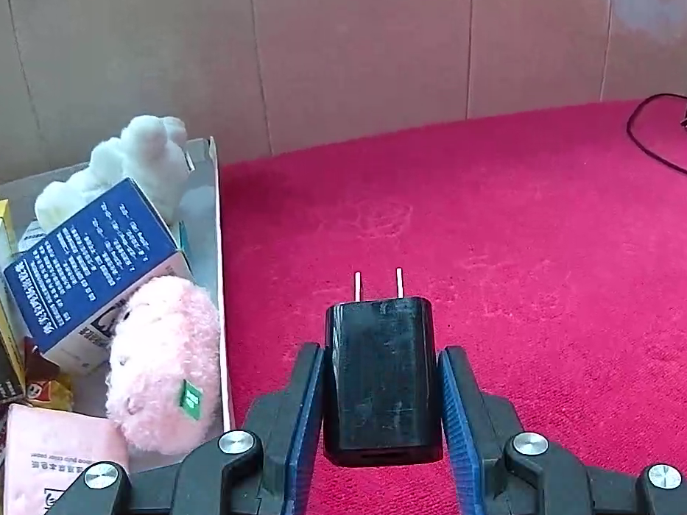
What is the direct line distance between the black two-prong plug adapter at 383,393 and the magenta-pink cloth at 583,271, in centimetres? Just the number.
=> 19.4
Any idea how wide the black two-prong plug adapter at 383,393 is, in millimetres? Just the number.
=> 29
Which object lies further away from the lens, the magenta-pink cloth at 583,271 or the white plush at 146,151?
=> magenta-pink cloth
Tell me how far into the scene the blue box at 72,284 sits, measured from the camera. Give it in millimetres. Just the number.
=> 162
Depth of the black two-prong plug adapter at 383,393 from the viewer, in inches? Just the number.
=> 4.3
